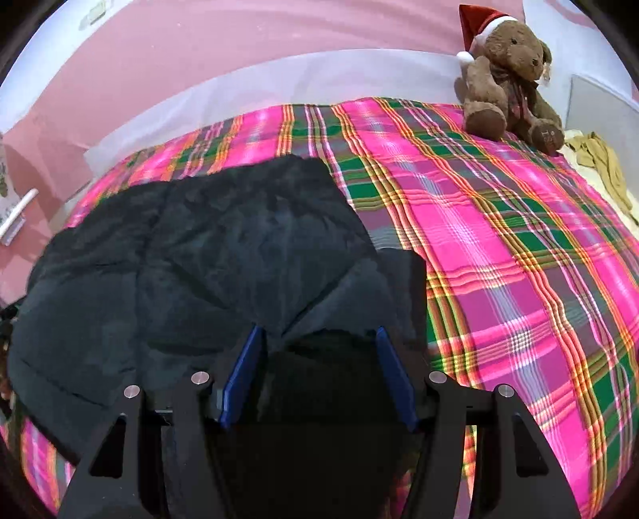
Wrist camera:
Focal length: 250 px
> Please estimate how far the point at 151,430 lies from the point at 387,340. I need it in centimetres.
9.8 cm
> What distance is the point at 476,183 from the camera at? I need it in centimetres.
29.6 cm
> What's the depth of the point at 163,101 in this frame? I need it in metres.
0.529 m
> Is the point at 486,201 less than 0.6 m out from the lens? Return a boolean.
True
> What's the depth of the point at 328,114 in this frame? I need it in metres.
0.536 m
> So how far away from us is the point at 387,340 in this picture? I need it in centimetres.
10.1 cm
